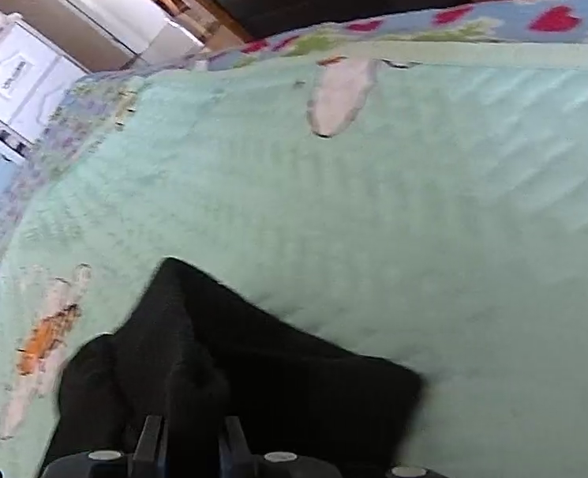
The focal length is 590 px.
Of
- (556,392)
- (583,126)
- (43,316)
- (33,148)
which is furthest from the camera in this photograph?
(33,148)

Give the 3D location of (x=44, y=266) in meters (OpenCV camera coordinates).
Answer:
(-0.275, 0.028, 0.613)

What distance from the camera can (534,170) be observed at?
195 millimetres

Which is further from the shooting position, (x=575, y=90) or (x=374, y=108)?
(x=374, y=108)

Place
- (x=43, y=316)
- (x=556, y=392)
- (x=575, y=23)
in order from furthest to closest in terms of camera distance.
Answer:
(x=43, y=316) → (x=575, y=23) → (x=556, y=392)

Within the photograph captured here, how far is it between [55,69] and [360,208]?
2268 millimetres

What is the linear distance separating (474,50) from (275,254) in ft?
0.45

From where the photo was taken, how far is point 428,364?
18.7 cm

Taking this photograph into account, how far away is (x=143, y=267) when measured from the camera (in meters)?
0.40

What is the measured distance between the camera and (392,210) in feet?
0.80

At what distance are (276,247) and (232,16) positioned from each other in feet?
4.69

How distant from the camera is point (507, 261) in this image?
0.611 ft

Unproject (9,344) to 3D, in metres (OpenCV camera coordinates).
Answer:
(-0.298, 0.110, 0.564)

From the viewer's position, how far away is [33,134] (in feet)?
7.17

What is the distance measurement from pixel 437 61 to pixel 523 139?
0.257ft

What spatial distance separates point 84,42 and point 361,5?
3.32 meters

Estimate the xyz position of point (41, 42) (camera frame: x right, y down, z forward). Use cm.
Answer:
(-98.5, -81.5, 213.7)

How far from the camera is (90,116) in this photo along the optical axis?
99.0 cm

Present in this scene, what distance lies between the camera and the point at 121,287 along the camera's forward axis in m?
0.41

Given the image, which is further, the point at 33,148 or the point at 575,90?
the point at 33,148

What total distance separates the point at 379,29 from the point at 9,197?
1150 mm

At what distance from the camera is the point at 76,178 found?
711 mm

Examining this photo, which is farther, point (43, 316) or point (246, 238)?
point (43, 316)
